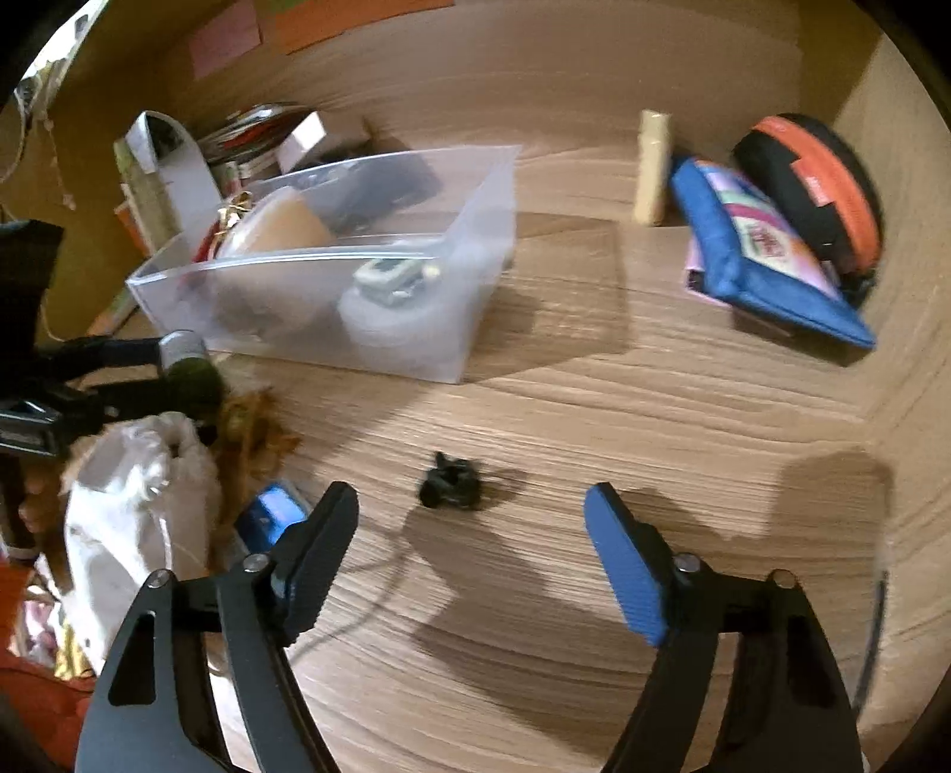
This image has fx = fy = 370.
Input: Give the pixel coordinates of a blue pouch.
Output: (767,250)
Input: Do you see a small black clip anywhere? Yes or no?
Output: Yes.
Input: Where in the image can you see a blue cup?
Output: I can't answer that: there isn't a blue cup in the photo.
